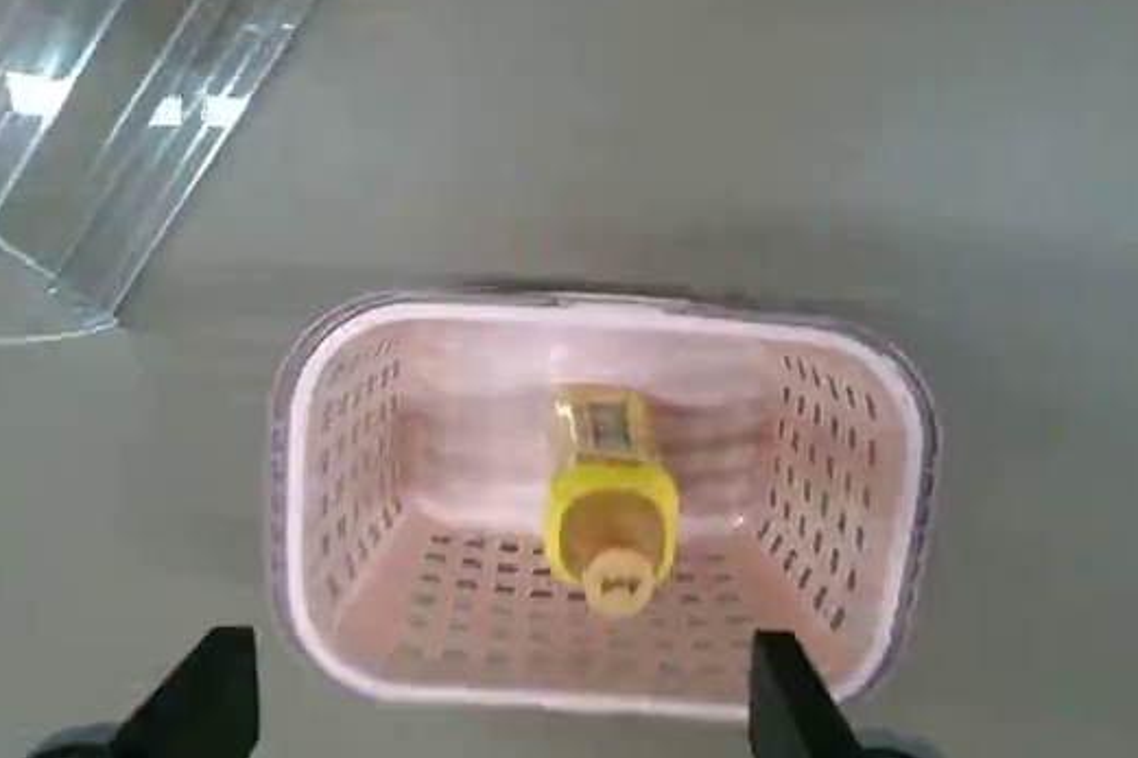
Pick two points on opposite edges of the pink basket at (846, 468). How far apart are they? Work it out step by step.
Actual size ≈ 30.1 cm
Opposite edges: (268, 483), (929, 519)
Apparent size = √((929 - 268)² + (519 - 483)²) = 662 px
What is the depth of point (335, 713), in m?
0.601
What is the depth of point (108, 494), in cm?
56.7
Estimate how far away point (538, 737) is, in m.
0.605
